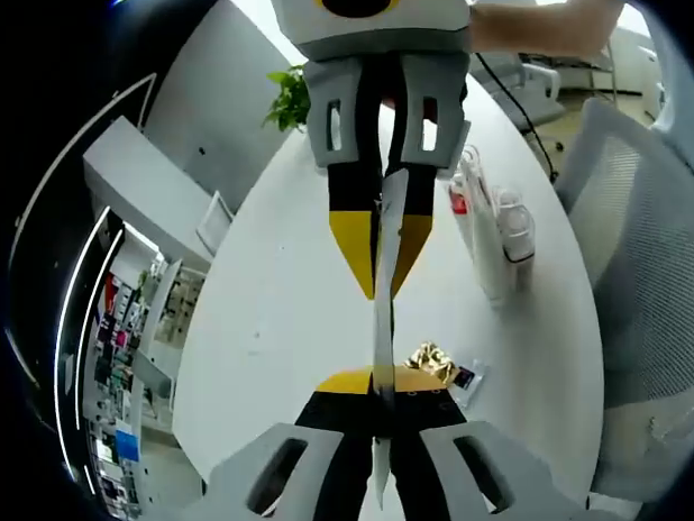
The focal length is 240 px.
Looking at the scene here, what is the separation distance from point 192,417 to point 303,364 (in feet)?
1.771

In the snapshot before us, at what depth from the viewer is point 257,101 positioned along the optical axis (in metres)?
1.897

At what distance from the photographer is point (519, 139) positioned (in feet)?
1.069

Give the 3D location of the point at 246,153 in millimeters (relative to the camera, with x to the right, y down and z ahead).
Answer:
(-1174, -1220, 2359)

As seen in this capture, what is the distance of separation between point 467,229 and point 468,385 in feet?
0.548

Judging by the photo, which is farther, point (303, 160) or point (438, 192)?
point (303, 160)

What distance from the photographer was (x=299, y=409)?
0.321 meters

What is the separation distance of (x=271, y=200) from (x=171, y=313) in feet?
10.996

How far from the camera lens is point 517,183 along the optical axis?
0.291m

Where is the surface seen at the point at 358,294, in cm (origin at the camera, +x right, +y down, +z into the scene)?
(1.8, 5.4, 37.0)

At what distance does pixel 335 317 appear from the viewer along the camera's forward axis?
37.6cm

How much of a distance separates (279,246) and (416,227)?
55.9 centimetres

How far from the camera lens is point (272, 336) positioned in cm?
44.8

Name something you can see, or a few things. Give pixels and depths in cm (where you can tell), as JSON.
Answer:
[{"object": "small gold crumpled wrapper", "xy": [429, 358], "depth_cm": 25.4}, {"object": "white bottle", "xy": [513, 237], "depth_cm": 15.6}, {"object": "green plant", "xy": [285, 97], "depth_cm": 75.9}, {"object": "mesh chair", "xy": [639, 271]}, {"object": "small dark-printed packet", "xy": [464, 378], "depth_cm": 21.5}, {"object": "white tabletop", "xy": [280, 316], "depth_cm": 46.4}]

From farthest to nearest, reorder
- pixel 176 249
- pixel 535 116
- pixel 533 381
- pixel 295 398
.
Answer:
pixel 176 249, pixel 535 116, pixel 295 398, pixel 533 381

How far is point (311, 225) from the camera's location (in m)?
0.569

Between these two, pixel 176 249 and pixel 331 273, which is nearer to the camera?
pixel 331 273

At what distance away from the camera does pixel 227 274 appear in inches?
30.19
